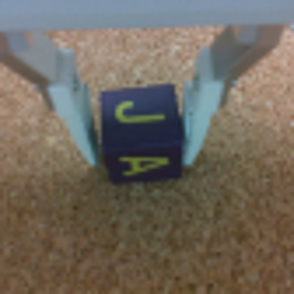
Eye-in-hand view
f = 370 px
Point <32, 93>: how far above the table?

0 millimetres

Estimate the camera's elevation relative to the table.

164 millimetres

